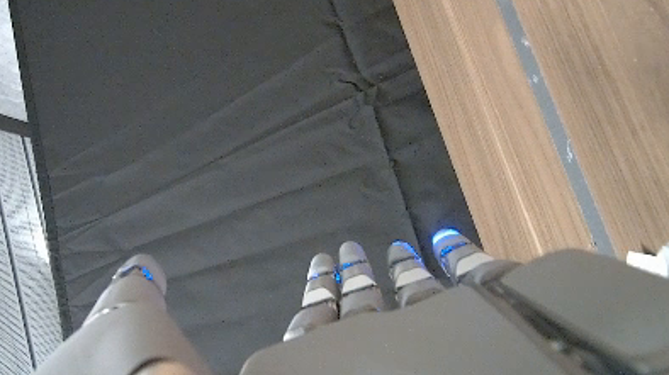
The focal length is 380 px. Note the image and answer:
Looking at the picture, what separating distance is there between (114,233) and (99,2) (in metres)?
0.500

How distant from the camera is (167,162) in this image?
740 millimetres

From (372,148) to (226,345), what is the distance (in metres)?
0.433

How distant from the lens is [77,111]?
80.1 cm

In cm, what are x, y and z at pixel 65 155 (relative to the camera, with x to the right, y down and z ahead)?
(-63.8, -7.3, 79.3)

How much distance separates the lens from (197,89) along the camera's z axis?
29.13 inches

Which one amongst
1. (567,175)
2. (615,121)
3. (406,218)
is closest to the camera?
(615,121)

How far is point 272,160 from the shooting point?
698mm

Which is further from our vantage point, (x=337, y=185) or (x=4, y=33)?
(x=4, y=33)

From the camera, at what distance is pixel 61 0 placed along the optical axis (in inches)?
33.15

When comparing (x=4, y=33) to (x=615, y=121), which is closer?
(x=615, y=121)

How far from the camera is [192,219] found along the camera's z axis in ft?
2.364

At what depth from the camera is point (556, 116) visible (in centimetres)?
27.8

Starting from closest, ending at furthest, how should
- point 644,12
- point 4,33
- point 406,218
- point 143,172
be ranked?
1. point 644,12
2. point 406,218
3. point 143,172
4. point 4,33

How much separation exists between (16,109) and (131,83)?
1219 mm

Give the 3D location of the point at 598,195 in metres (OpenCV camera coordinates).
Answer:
(0.152, 0.006, 0.261)

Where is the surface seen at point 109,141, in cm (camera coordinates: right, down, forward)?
(-50.6, -9.7, 77.3)

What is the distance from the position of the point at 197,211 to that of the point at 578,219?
0.613 meters

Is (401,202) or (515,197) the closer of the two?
(515,197)

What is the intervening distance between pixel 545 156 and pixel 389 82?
0.381 m

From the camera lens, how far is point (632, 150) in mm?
224

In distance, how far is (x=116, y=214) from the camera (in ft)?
2.459

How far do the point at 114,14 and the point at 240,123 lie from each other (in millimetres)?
414
